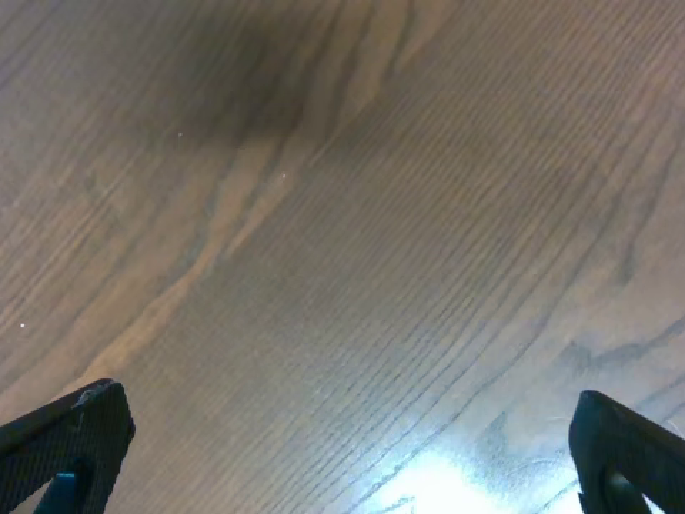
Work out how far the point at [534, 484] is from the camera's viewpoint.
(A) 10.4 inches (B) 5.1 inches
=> A
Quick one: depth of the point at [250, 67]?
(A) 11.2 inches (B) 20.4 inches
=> A
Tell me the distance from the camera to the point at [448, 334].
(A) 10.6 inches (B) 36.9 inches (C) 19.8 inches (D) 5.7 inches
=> A
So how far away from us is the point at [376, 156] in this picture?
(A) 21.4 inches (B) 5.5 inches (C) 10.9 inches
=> C
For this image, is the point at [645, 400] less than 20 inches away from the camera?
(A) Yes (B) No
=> A
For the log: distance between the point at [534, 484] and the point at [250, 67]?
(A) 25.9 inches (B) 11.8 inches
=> B
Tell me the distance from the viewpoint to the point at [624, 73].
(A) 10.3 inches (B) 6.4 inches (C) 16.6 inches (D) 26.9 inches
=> A
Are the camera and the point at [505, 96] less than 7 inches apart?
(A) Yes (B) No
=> B
